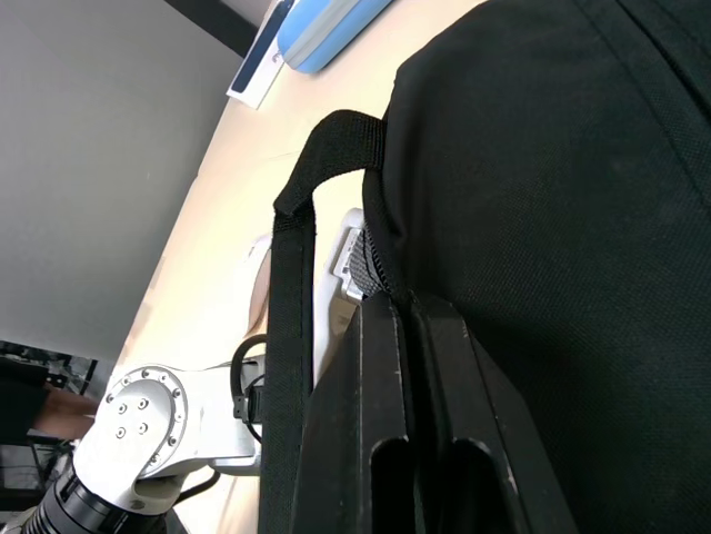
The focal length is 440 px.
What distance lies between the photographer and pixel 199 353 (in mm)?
445

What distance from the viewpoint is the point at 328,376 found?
6.9cm

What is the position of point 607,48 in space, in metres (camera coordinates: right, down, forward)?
(0.074, -0.064, 0.126)

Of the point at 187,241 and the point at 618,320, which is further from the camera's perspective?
the point at 187,241

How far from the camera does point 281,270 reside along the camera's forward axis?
0.12 metres

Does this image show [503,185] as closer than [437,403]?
No

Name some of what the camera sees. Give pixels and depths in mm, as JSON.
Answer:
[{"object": "handle", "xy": [294, 278], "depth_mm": 122}]

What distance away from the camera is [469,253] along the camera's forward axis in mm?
108

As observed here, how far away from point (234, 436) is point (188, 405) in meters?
0.03

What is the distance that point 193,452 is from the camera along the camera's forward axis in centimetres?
21.8

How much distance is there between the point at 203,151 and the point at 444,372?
0.82 meters

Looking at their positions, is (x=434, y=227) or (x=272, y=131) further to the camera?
(x=272, y=131)

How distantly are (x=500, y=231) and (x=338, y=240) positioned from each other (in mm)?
93

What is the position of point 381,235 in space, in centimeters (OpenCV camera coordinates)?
(0.6, -0.8, 10.8)

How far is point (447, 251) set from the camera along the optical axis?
0.11 meters

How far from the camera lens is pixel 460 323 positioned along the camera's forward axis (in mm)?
77

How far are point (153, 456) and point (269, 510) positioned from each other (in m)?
0.15

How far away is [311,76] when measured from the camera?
0.52 meters
